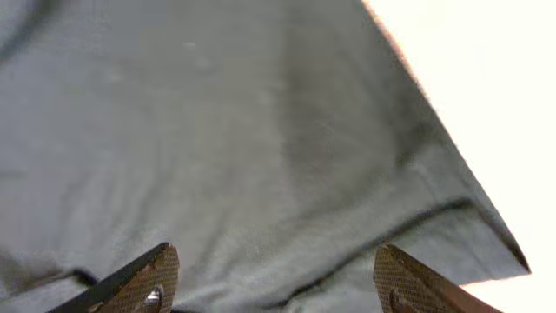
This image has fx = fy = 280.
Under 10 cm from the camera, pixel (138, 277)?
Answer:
yes
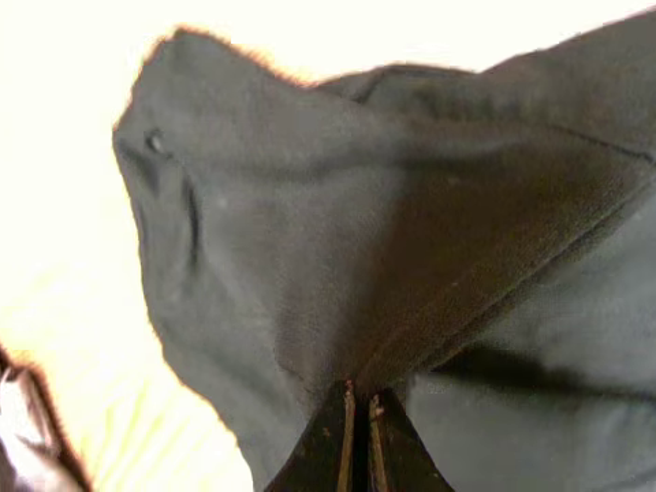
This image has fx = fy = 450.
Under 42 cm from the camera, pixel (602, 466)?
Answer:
yes
